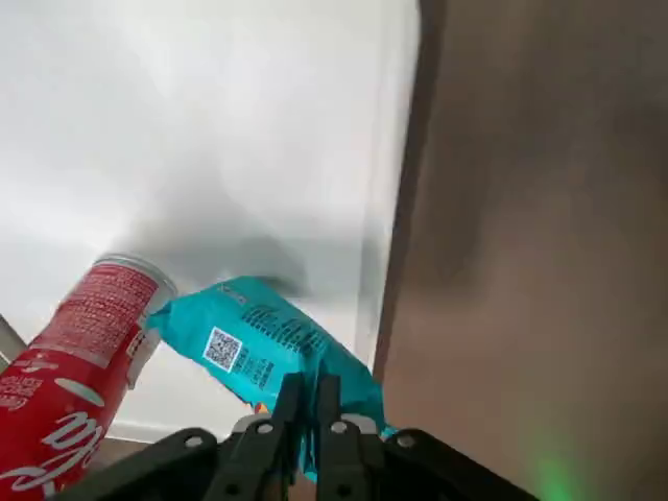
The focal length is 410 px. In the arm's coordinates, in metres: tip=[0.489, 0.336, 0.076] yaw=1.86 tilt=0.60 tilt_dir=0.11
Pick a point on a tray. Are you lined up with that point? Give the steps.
Tray: pixel (210, 114)
Spot straight below the gripper: (336, 263)
Offset right in the image ~ -0.051 m
Offset up in the image ~ 0.079 m
Image right, in the arm's axes = (cos(yaw), sin(yaw)) = (cos(1.86), sin(1.86)) = (-0.285, 0.958)
Image up, in the arm's axes = (-sin(yaw), cos(yaw)) = (-0.958, -0.285)
Move = offset right * image right + offset up * image up = -0.051 * (-0.285, 0.958) + 0.079 * (-0.958, -0.285) = (-0.061, -0.071) m
Target = tip + move = (0.489, 0.336) + (-0.061, -0.071) = (0.428, 0.265) m
Distance to move = sqrt((-0.061)**2 + (-0.071)**2) = 0.094 m
Lined up (within 0.02 m)? 0.094 >= 0.02, so no
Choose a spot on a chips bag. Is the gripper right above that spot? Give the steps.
Chips bag: pixel (266, 338)
Spot straight below the gripper: (336, 263)
Offset right in the image ~ -0.020 m
Offset up in the image ~ 0.013 m (as if seen from straight overhead; perspective puts the point's pixel below the landing spot)
Image right, in the arm's axes = (cos(yaw), sin(yaw)) = (cos(1.86), sin(1.86)) = (-0.285, 0.958)
Image up, in the arm's axes = (-sin(yaw), cos(yaw)) = (-0.958, -0.285)
Move = offset right * image right + offset up * image up = -0.020 * (-0.285, 0.958) + 0.013 * (-0.958, -0.285) = (-0.007, -0.023) m
Target = tip + move = (0.489, 0.336) + (-0.007, -0.023) = (0.482, 0.313) m
Distance to move = sqrt((-0.007)**2 + (-0.023)**2) = 0.024 m
Lined up (within 0.02 m)? 0.024 >= 0.02, so no
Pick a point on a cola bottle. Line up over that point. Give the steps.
Cola bottle: pixel (72, 356)
Spot straight below the gripper: (336, 263)
Offset right in the image ~ -0.110 m
Offset up in the image ~ -0.008 m
Image right, in the arm's axes = (cos(yaw), sin(yaw)) = (cos(1.86), sin(1.86)) = (-0.285, 0.958)
Image up, in the arm's axes = (-sin(yaw), cos(yaw)) = (-0.958, -0.285)
Move = offset right * image right + offset up * image up = -0.110 * (-0.285, 0.958) + (-0.008) * (-0.958, -0.285) = (0.039, -0.103) m
Target = tip + move = (0.489, 0.336) + (0.039, -0.103) = (0.528, 0.233) m
Distance to move = sqrt(0.039**2 + (-0.103)**2) = 0.110 m
Lined up before moving (within 0.02 m)? 0.110 >= 0.02, so no
